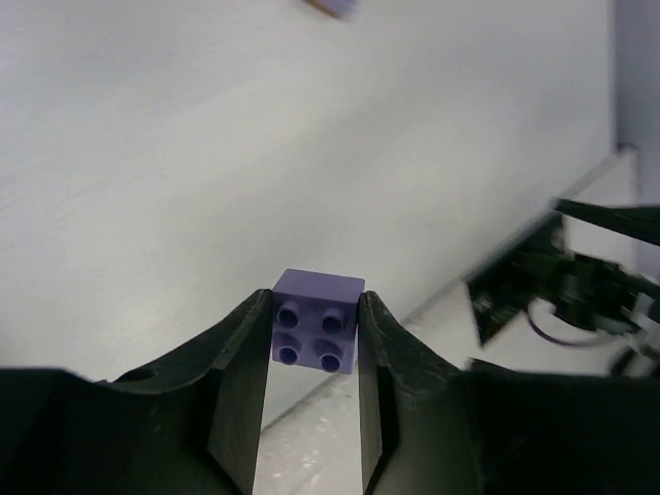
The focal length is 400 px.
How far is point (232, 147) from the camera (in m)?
0.316
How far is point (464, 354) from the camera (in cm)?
54.0
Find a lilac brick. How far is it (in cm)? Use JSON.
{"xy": [315, 304], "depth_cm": 13.9}
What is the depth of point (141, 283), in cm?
30.8
